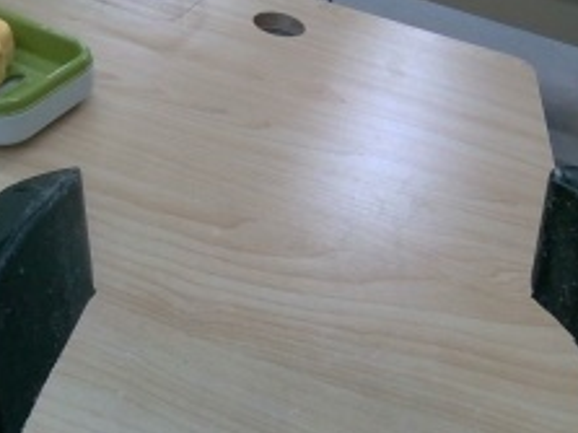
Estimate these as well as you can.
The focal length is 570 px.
Check: the spot at (413, 180) nearer than 90 cm to camera?
Yes
Between the spot at (382, 117) and the spot at (34, 372), what's the distance? Use a full sentence.
From the spot at (382, 117) to the spot at (34, 372) it is 37.4 cm.
Find the distance between the spot at (470, 9) and the spot at (413, 180). Use a full sentence.
In the real scene, the spot at (470, 9) and the spot at (413, 180) are separated by 120.2 cm, point to point.
Is the spot at (382, 117) less than 80 cm away from where the picture was taken?
Yes
